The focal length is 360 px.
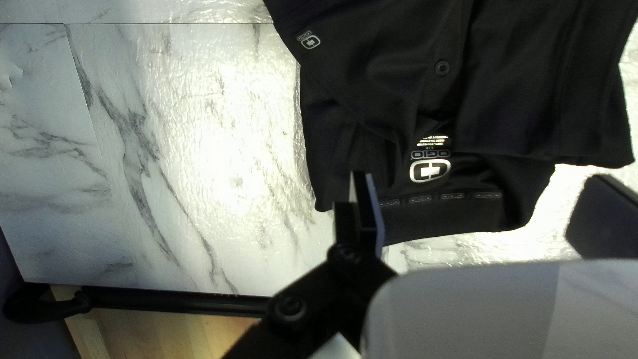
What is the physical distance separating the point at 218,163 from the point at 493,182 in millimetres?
268

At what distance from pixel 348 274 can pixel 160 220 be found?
0.367m

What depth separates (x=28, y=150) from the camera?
15.09 inches

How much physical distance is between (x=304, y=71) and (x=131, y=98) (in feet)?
0.574

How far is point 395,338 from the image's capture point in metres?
0.065

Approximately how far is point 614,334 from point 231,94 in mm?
327

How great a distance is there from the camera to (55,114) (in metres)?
0.363

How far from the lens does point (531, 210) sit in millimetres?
319

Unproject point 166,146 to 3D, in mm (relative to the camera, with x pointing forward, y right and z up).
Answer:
(367, -157, 43)

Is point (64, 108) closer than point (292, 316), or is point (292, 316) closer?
point (292, 316)

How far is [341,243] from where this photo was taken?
0.108 meters

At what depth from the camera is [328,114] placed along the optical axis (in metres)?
0.323

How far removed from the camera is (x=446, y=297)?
0.070 meters

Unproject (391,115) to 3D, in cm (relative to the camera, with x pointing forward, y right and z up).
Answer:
(31.5, 6.3, 6.4)

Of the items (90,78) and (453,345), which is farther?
(90,78)

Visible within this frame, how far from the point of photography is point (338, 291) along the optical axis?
9.7cm

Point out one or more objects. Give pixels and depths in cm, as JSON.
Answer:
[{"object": "cloth", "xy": [519, 79], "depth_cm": 29.4}]

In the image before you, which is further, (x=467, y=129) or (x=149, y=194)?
(x=149, y=194)
